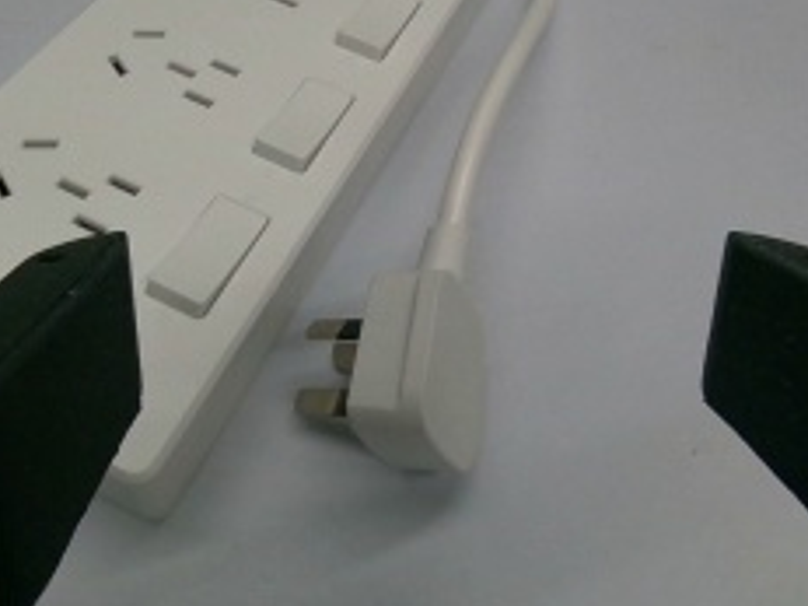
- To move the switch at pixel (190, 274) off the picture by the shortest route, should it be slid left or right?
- Left
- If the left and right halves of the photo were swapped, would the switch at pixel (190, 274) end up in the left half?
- No
